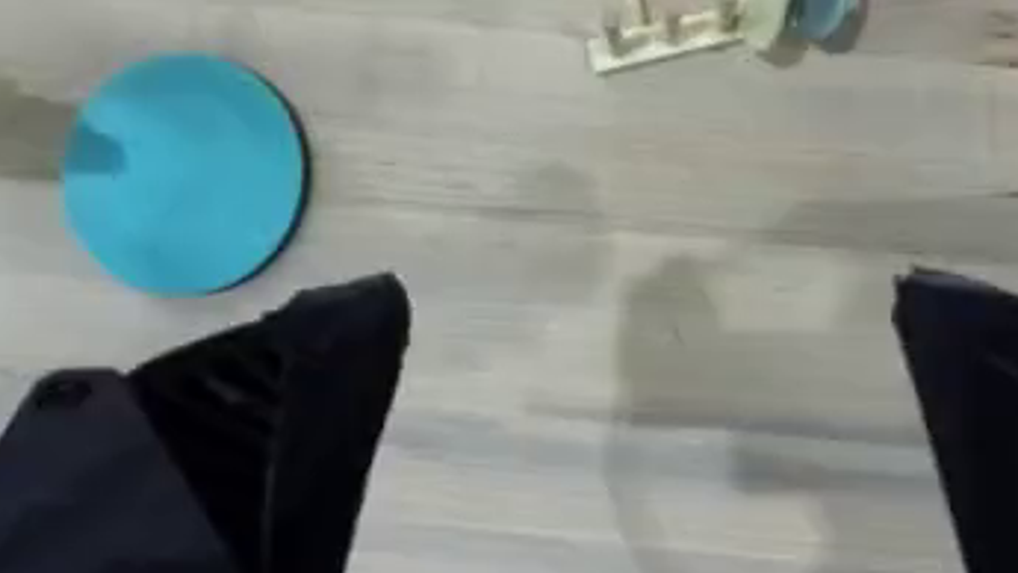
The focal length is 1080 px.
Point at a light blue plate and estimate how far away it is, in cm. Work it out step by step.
Pixel: (181, 163)
Edges: (63, 174), (305, 174)
Span in pixels = 305 - 63 = 242 px
Real span ≈ 11.7 cm
Distance = focal length * real span / span in pixels = 1080 * 11.7 / 242 = 52.2 cm
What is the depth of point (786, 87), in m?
0.507
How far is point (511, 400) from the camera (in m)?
0.506
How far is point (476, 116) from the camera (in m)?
0.512
